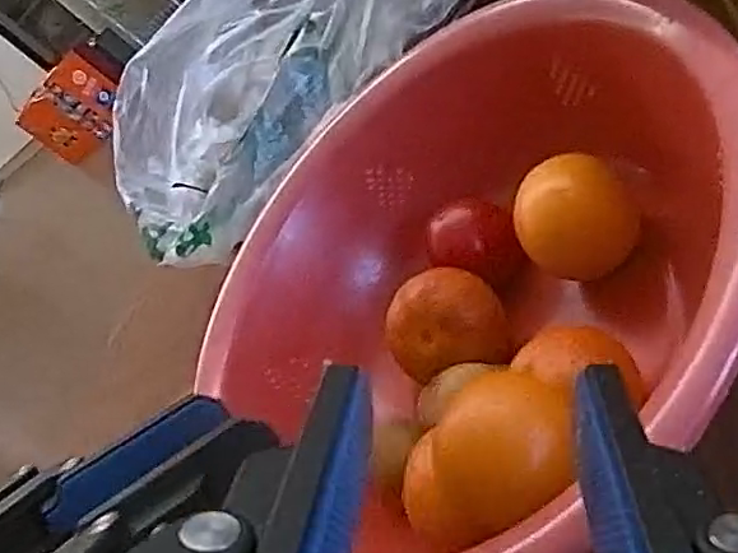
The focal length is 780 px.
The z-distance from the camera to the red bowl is 8.8 inches.
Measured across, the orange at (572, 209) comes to 1.4 inches.
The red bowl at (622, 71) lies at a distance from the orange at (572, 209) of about 1.7 inches.
